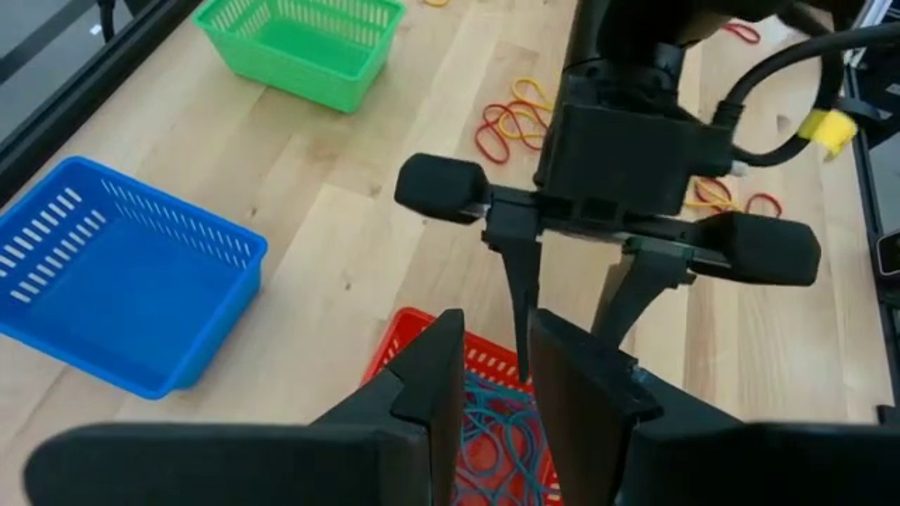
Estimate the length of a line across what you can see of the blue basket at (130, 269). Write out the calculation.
True size ≈ 11.6 cm
Opposite edges: (79, 367), (157, 191)
Apparent size = √((157 − 79)² + (367 − 191)²) = 193 px
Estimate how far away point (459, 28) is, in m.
0.502
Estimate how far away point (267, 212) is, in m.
0.370
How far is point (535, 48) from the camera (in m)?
0.506
